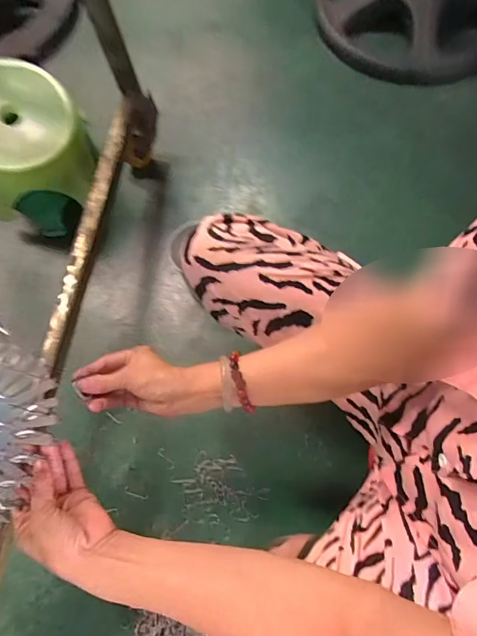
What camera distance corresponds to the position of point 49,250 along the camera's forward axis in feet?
3.035

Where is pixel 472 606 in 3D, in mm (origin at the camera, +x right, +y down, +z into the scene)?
(129, 159, 205)

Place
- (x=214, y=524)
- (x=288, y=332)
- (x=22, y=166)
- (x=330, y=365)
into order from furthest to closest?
(x=22, y=166)
(x=214, y=524)
(x=288, y=332)
(x=330, y=365)

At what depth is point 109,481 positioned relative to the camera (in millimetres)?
717

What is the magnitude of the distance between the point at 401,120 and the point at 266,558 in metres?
1.050

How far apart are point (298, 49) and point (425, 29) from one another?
0.336m

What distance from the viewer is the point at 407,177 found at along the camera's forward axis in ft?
3.604

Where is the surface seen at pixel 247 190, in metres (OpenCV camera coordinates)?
(0.022, -0.275, 0.917)

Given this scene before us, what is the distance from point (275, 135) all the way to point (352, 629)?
3.290 feet

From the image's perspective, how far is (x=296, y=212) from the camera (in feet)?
2.829

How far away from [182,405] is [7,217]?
2.154ft

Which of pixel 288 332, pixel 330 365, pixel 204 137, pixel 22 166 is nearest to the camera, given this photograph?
pixel 330 365

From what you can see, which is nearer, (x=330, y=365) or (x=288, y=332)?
(x=330, y=365)

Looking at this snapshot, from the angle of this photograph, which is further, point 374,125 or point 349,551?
point 374,125

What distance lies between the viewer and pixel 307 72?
3.242 feet

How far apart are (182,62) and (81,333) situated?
2.294 ft

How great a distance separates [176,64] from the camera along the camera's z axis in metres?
1.041

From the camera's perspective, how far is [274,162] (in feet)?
3.385

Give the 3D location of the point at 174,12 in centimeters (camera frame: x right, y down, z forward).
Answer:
(-16.0, -78.2, 113.5)

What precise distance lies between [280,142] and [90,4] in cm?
49.0

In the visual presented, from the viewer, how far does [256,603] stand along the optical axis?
0.302m

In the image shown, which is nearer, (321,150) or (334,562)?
(334,562)

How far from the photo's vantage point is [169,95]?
3.533 ft
